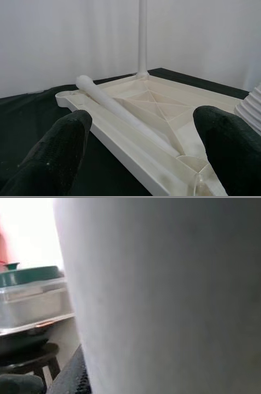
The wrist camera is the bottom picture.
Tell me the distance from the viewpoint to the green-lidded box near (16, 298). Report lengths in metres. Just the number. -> 0.850
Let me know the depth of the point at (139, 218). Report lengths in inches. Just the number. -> 1.7
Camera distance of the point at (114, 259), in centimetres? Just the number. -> 4.8
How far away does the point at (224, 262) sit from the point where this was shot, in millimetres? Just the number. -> 42
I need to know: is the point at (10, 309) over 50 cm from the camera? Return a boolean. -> true
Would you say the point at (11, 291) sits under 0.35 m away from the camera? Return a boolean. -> false
